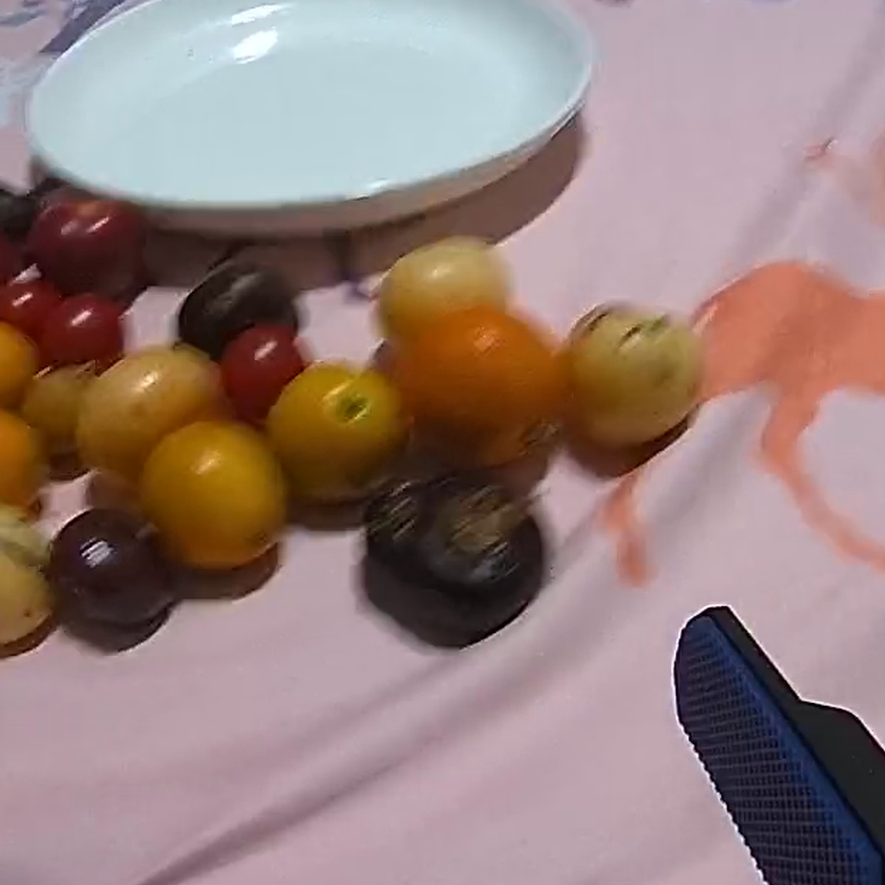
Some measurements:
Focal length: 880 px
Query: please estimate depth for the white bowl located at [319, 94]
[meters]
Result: 0.410m
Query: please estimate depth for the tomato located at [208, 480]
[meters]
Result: 0.214m
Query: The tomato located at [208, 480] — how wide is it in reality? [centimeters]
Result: 3.7cm
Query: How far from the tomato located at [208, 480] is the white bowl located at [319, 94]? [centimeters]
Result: 25.5cm
